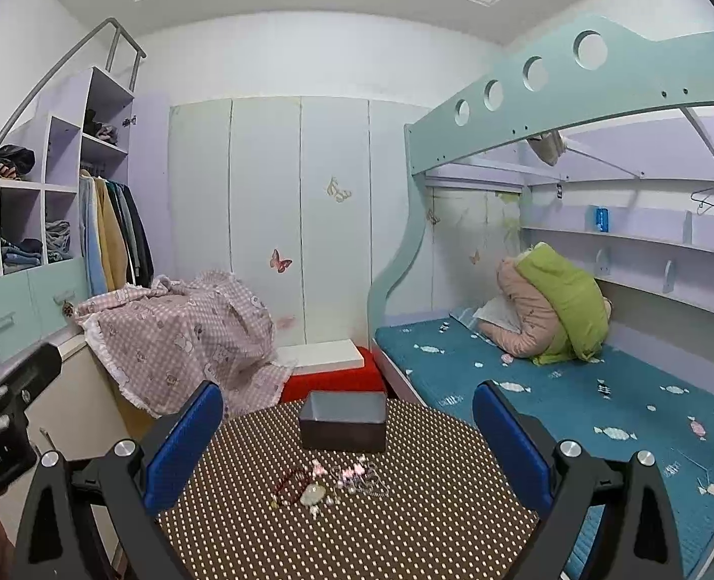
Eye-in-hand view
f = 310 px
Question: In this image, is point (147, 242) over 1.9 m away from the camera? (Y/N)
Answer: N

Question: The teal mattress @ (575, 396) is further than the brown polka-dot cloth @ (348, 562) by how much, in m? No need to be exact.
Answer: 0.71 m

Question: How much distance separates the camera from the pink checked blanket @ (181, 340), in m? No need to be exact.
Answer: 0.91 m

